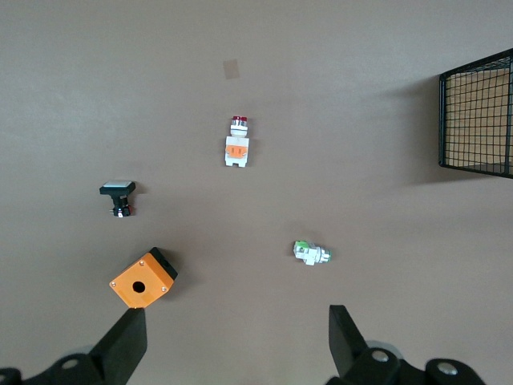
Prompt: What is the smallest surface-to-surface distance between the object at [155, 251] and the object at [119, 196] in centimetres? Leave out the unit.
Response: 7

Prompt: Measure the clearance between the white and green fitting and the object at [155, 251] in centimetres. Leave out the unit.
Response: 22

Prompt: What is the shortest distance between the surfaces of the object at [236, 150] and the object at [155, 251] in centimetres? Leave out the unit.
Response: 21

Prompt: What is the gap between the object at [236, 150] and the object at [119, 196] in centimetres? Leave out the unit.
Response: 17

